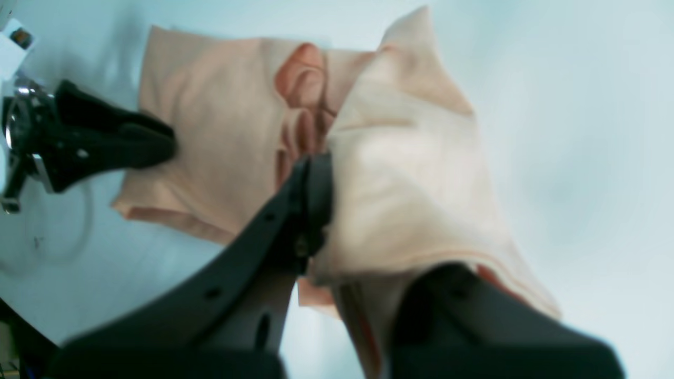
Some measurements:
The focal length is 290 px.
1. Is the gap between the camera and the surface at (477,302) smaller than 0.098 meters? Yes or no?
yes
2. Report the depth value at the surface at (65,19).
It's about 0.37 meters away.
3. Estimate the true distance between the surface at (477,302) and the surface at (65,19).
About 0.55 meters, straight-line.
